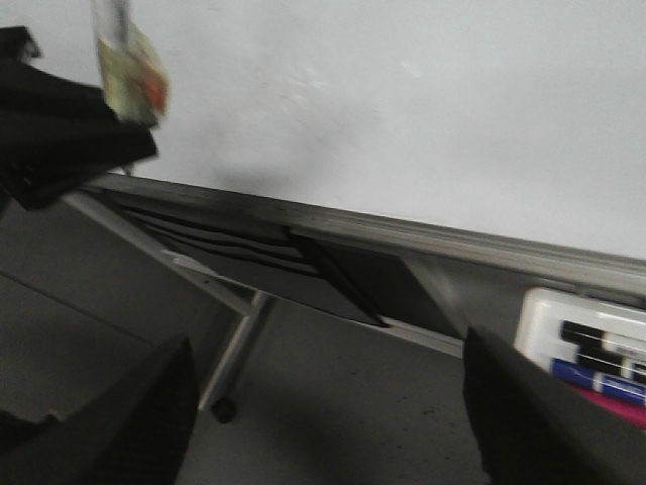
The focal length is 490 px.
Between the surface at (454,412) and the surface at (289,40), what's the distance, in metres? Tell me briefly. Measured in 3D, the distance from the surface at (454,412) to the surface at (289,40) is 0.995 metres.
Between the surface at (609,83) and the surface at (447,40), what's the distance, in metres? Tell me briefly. Measured in 3D, the distance from the surface at (609,83) to the surface at (447,40) is 0.082 metres.
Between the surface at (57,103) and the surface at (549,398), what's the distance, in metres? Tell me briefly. Measured in 3D, the distance from the surface at (57,103) to the surface at (549,398) is 0.252 metres.
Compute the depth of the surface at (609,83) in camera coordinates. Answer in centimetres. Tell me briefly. The z-distance from the camera to the surface at (609,83) is 22.4 centimetres.
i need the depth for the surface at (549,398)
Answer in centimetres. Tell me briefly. The estimated depth of the surface at (549,398) from the camera is 8.1 centimetres.
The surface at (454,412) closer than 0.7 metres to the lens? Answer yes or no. No
